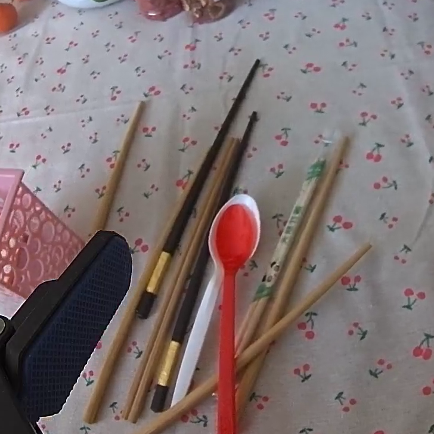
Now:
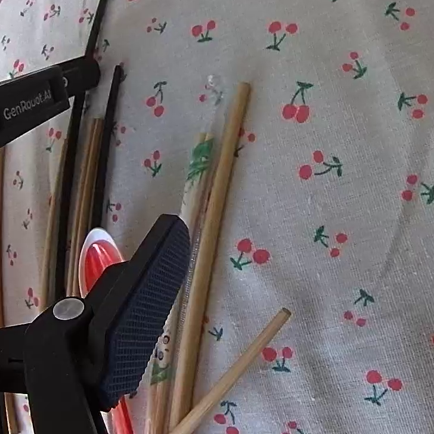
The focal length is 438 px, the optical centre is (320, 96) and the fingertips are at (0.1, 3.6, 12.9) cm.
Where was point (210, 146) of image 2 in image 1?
[323, 164]
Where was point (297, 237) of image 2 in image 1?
[370, 217]
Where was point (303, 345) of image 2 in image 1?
[368, 274]
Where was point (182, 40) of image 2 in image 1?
[303, 108]
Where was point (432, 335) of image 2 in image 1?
out of view
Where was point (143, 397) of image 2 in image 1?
[246, 307]
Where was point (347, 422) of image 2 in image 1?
[391, 322]
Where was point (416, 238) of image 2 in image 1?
out of view
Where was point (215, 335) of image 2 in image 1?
[309, 269]
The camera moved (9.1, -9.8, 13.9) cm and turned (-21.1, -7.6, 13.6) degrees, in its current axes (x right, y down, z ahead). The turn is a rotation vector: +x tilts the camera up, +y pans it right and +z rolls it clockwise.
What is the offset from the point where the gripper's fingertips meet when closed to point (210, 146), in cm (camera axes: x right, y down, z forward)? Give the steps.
Match in image 1: (323, 164)
Lens distortion: small
Corrected for the turn = (323, 164) rotated by (21.1, 7.6, -13.6) degrees = (379, -8)
Shift in x = 379 - 210 = 169 px
Pixels from centre = 379 - 320 = 59 px
Depth = (focal length * move right - pixels from centre * move ahead) / shift = (438 * 9.1 - 59 * 13.9) / 169 = (3985.8 - 820.1) / 169 = 3165.7 / 169 = 18.7 cm
Right of the camera ~ -4.9 cm
Down from the camera ~ 2.2 cm
Offset = (right, down, depth) - fingertips = (-4.9, 2.2, 18.7) - (0.1, 3.6, 12.9) = (-5.0, -1.4, 5.8) cm
Between the fingers? no
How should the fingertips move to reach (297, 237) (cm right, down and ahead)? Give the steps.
Match in image 1: (370, 217)
Lens distortion: small
Corrected for the turn = (370, 217) rotated by (21.1, 7.6, -13.6) degrees = (436, 33)
Shift in y = 33 - 237 = -204 px
Pixels from centre = 33 - 96 = -63 px
Depth = (focal length * move down - pixels from centre * move ahead) / shift = (438 * (-9.8) - (-63) * 13.9) / (-204) = (-4292.4 - (-875.7)) / (-204) = -3416.7 / (-204) = 16.7 cm
Right of the camera ~ -0.9 cm
Down from the camera ~ 5.6 cm
Offset = (right, down, depth) - fingertips = (-0.9, 5.6, 16.7) - (0.1, 3.6, 12.9) = (-1.0, 2.0, 3.8) cm
Between the fingers? no
